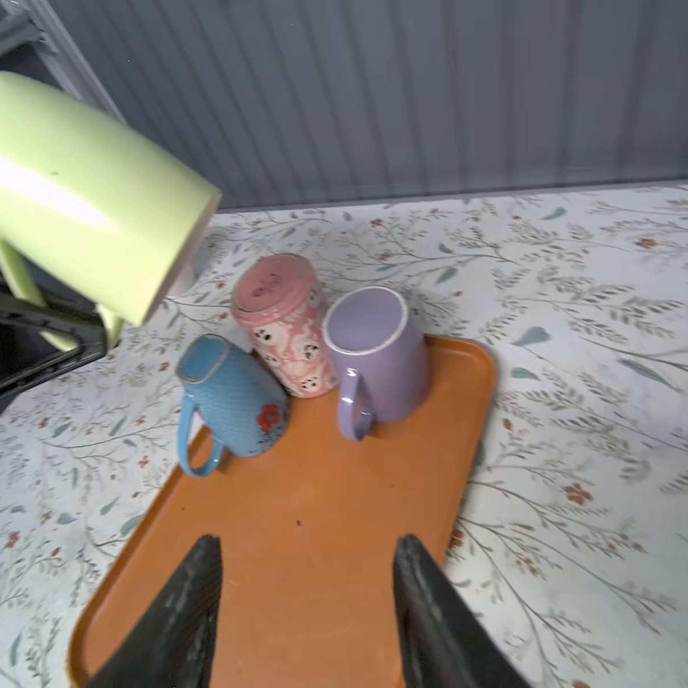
Viewed from the camera, which direction does the purple mug near (378, 351) move if it trades places with the blue mug near (234, 405): left or right?
A: right
B: left
B
Suppose a light puff of air blows the blue mug near (234, 405) slightly toward the camera's left. Do the blue mug near (234, 405) and the purple mug near (378, 351) end up closer together or further apart?
A: further apart
B: closer together
A
